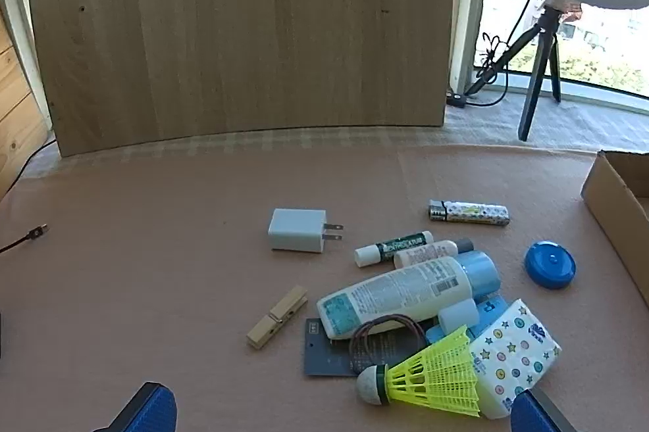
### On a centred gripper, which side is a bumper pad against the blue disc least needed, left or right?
left

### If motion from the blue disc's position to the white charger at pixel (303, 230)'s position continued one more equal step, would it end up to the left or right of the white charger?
left

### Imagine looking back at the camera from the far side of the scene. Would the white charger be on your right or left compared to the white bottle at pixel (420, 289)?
right

